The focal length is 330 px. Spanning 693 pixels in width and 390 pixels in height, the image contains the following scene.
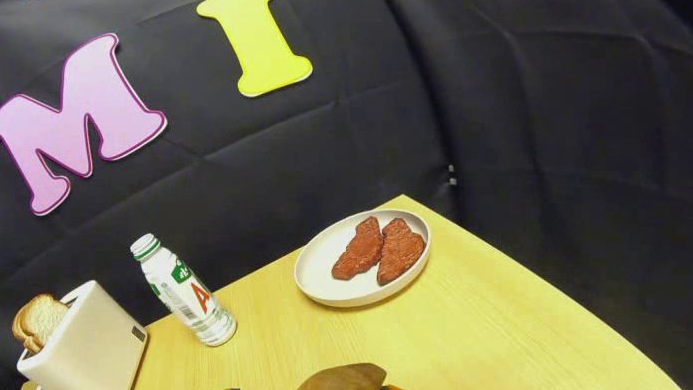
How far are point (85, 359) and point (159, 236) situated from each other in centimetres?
34.5

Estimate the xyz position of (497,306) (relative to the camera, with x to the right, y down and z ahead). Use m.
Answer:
(0.159, 0.120, 0.285)

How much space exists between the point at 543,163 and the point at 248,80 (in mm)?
668

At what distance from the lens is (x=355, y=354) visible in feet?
0.98

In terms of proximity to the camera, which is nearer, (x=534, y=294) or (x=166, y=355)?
(x=534, y=294)

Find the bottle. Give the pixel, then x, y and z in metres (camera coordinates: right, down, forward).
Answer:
(184, 289), at (-0.210, 0.134, 0.362)

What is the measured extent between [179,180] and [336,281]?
399mm

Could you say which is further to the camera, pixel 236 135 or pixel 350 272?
pixel 236 135

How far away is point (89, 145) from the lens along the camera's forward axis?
0.49 meters

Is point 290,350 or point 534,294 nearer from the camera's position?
point 534,294

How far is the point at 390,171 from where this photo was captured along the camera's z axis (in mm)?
808

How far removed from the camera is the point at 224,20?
57.4cm

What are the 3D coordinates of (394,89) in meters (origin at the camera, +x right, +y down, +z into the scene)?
(0.127, -0.306, 0.775)

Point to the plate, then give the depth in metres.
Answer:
(323, 266), 0.484 metres

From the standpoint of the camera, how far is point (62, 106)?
44.4cm

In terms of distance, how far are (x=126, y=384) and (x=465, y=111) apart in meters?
0.95

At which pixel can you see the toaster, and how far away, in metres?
(82, 347), 0.288 metres

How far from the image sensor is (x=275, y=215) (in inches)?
27.31

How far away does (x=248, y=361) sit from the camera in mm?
341

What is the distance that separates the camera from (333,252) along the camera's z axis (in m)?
0.51
